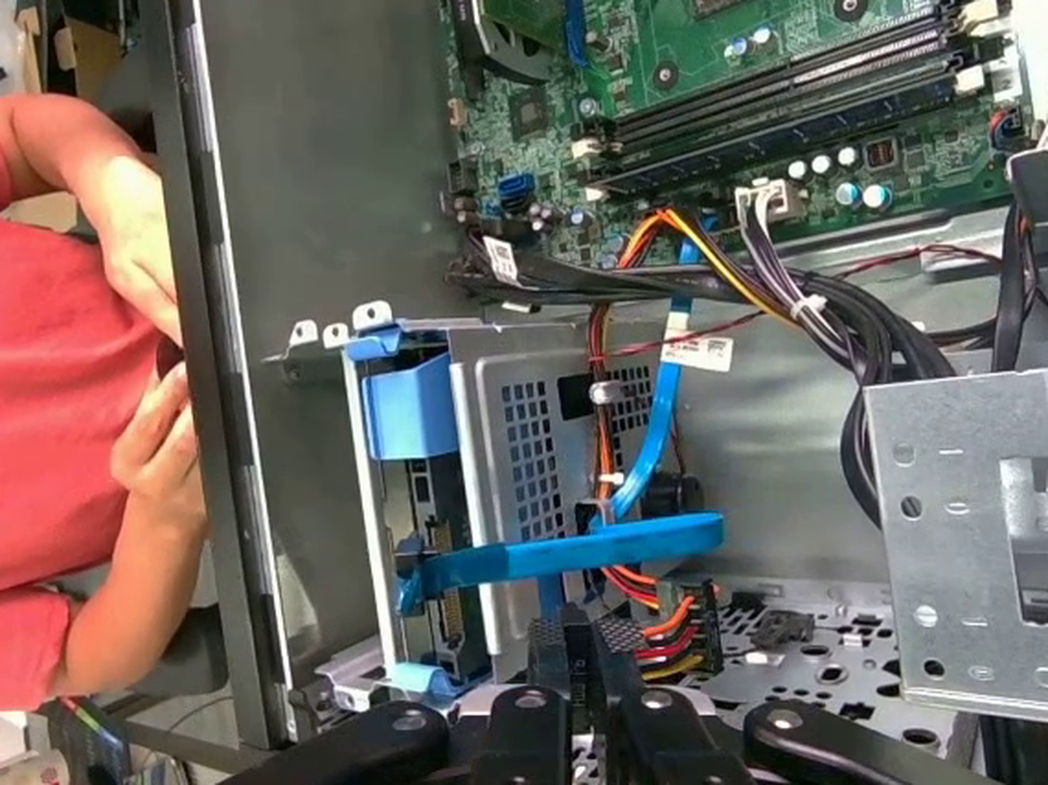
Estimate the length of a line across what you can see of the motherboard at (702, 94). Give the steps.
True size ~ 25.4 cm
Endpoints: (451, 94), (1023, 94)
Size in pixels = 1023 - 451 = 572 px
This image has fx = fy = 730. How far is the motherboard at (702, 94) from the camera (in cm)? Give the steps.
Distance from the camera = focal length * true size / size in pixels = 730 * 25.4 / 572 = 32.4 cm
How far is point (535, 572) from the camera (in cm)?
16.6
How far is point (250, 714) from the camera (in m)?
0.251
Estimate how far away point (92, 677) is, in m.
0.677
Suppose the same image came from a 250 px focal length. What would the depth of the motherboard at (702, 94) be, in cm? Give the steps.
Distance from the camera = focal length * true size / size in pixels = 250 * 25.4 / 572 = 11.1 cm
